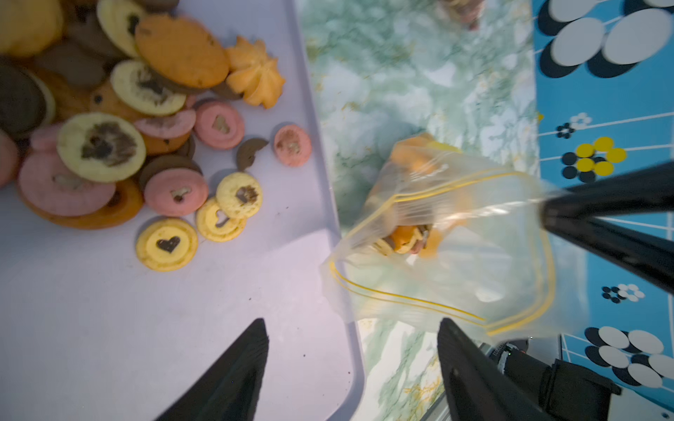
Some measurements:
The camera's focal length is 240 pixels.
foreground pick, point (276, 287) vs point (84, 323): point (84, 323)
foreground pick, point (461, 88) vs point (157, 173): point (157, 173)
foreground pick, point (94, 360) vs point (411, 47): point (94, 360)
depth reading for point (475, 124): 364 millimeters
